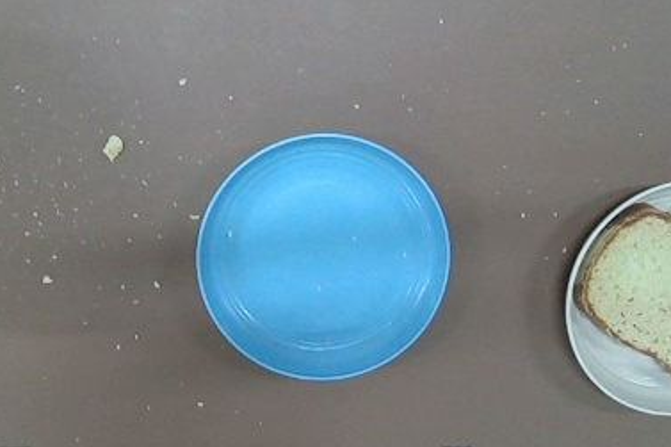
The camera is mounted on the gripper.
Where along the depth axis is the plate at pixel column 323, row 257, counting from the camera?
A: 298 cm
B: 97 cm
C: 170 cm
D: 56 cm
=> D
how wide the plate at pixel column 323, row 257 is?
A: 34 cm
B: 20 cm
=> B
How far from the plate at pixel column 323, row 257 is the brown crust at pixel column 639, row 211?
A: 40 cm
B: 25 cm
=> B
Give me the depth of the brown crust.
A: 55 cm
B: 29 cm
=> A
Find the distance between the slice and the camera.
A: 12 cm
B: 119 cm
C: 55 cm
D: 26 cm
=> C
